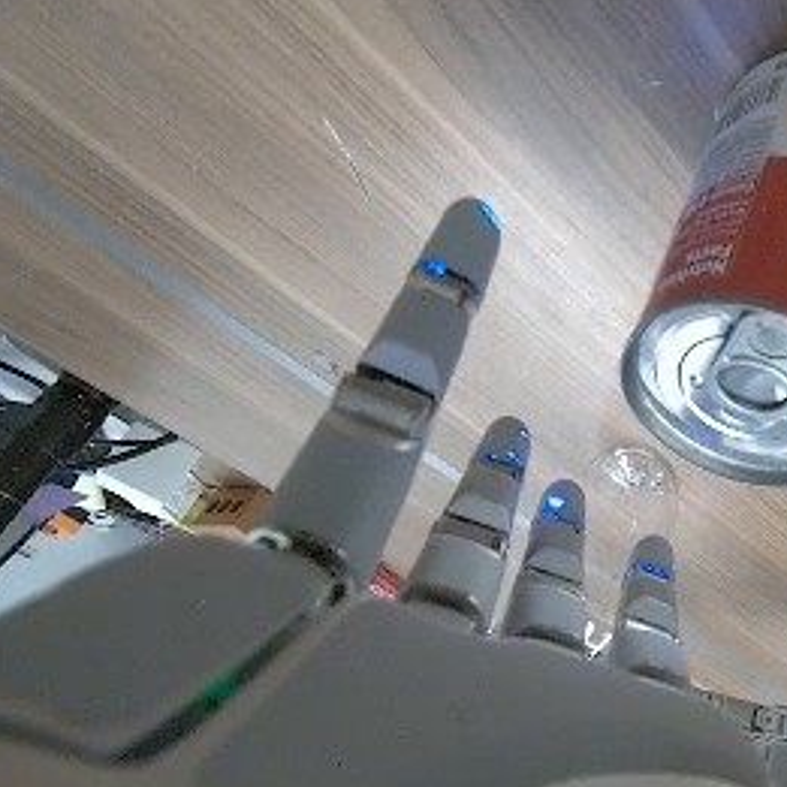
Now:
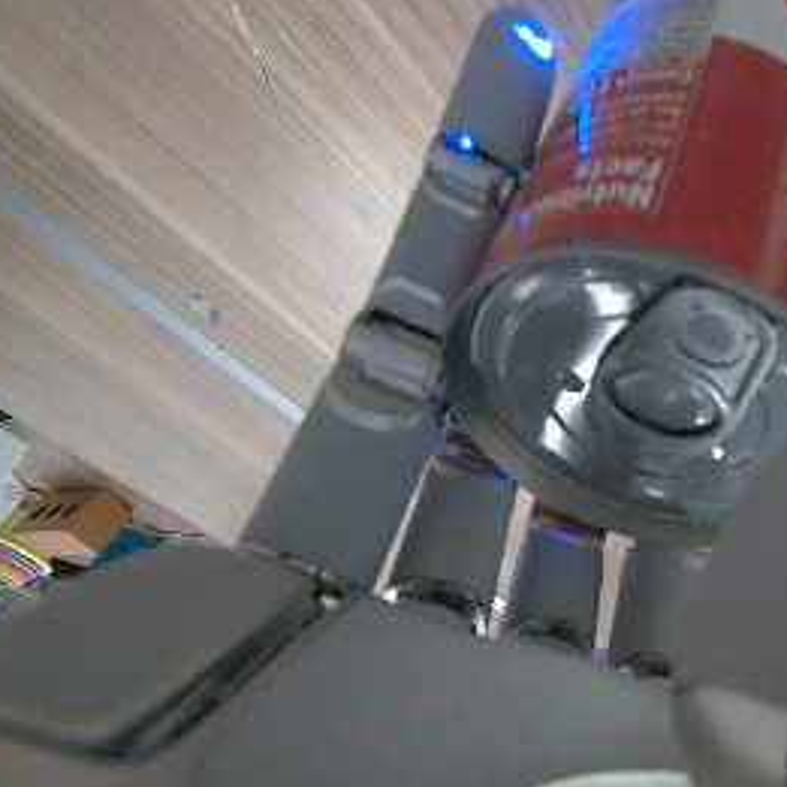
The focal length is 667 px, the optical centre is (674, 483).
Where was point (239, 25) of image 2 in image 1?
[329, 134]
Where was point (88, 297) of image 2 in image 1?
[231, 349]
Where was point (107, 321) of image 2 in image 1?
[247, 368]
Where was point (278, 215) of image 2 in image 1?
[378, 287]
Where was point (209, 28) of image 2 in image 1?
[305, 137]
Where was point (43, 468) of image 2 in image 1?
[214, 469]
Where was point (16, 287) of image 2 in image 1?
[175, 342]
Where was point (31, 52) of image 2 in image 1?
[166, 163]
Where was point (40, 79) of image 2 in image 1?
[175, 184]
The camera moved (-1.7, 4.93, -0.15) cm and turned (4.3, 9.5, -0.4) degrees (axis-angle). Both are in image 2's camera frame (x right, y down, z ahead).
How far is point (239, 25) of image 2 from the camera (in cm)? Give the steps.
Match in image 1: (329, 134)
Lens distortion: small, but non-square pixels can throw off triangulation
Depth by eye ≈ 25.8 cm
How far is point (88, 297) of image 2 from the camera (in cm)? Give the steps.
Match in image 1: (231, 349)
Lens distortion: small, but non-square pixels can throw off triangulation
Depth by eye ≈ 39.9 cm
